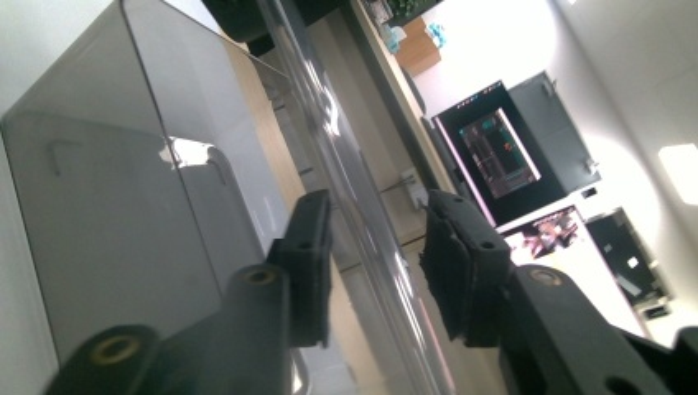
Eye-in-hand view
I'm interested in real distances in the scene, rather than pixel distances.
The straight-line distance between the spot at column 646, row 226 and the spot at column 292, row 277 is 4.39 m.
The straight-line distance between the spot at column 50, row 92 and the spot at column 601, row 181 is 4.24 m.
The straight-line distance between the spot at column 604, row 272 and the spot at column 270, row 112 is 1.62 m.
Looking through the camera, the spot at column 604, row 272 is about 1.43 m away.
In the comparison between the spot at column 270, row 112 and the spot at column 50, row 92, the closer to the camera is the spot at column 50, row 92.
The spot at column 601, row 259 appears at a camera distance of 1.44 m.
The camera depth at the spot at column 646, row 226 is 3.40 m.
Relative to the camera, the spot at column 292, row 277 sits at a depth of 0.07 m.
